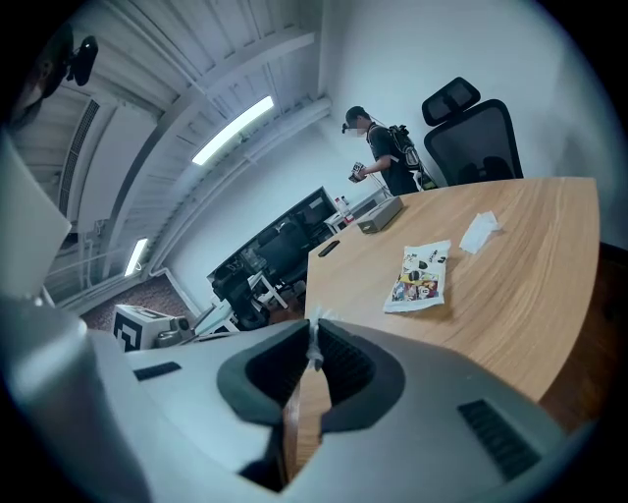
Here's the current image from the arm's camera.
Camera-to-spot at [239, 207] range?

2.9 m

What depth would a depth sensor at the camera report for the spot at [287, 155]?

2.6 m

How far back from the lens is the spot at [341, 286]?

0.5 m

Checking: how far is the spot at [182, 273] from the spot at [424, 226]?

4.8 m

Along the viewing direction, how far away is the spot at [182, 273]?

3.2 m

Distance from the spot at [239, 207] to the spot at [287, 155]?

1.5 m

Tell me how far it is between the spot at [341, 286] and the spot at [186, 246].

4.1 m

